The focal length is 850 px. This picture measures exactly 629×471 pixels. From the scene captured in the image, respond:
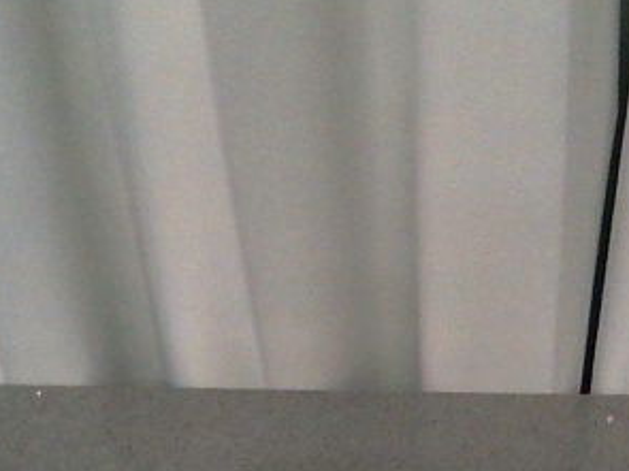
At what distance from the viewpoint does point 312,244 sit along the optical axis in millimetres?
604

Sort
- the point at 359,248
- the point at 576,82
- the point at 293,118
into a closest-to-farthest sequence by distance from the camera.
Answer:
the point at 576,82 → the point at 293,118 → the point at 359,248

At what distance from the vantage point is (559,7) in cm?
50.3

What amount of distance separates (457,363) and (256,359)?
15.0 centimetres

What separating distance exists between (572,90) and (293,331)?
25.8 cm

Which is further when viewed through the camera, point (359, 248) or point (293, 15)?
point (359, 248)

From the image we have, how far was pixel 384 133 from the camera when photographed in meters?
0.586

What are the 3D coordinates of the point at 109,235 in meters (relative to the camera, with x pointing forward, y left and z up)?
(0.655, 0.152, -0.002)

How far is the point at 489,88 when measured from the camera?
531 millimetres

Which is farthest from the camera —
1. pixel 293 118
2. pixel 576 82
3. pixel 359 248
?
pixel 359 248

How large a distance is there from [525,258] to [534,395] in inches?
4.38

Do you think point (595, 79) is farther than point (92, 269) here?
No

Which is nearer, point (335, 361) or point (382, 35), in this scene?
point (382, 35)

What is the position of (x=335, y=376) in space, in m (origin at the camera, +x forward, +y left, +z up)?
(0.651, -0.017, -0.109)

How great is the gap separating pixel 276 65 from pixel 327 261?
142 mm

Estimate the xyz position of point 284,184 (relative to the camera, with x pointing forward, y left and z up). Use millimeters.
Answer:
(581, 19, 33)

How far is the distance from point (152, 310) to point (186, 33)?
23.0 cm

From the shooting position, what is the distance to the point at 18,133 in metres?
0.592

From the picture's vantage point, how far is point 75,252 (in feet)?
2.093

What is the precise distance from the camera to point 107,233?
25.78 inches

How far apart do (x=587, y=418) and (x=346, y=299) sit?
0.639ft

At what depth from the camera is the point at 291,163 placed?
22.68 inches

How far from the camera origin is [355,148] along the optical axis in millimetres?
587
